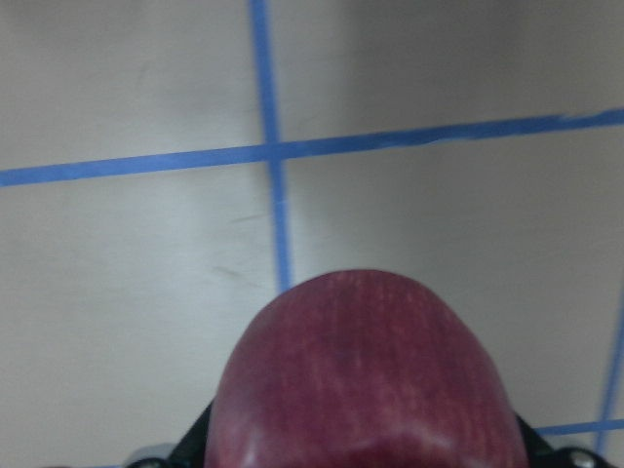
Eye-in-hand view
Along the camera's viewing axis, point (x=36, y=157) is 0.269m out.
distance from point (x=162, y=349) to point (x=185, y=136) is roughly 0.151m
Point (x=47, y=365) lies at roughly 0.320m from the camera.
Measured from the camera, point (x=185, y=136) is 0.268m away.
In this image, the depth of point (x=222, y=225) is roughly 0.288m.
